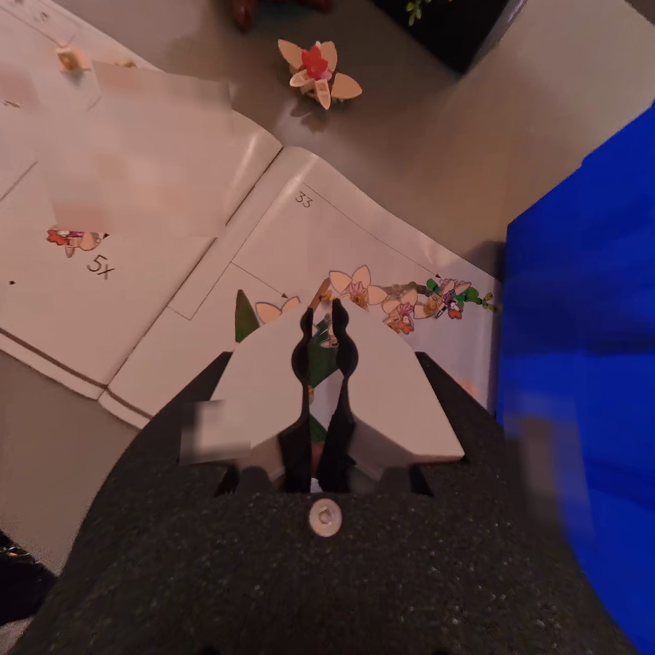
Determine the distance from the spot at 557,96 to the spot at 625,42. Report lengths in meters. 0.098 m
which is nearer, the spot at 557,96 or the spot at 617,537 the spot at 617,537
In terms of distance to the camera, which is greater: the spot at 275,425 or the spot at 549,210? the spot at 549,210
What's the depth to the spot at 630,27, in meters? 0.237 m
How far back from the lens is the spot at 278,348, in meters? 0.095 m
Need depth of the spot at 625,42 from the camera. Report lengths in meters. 0.233 m
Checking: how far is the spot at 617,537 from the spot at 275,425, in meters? 0.116 m
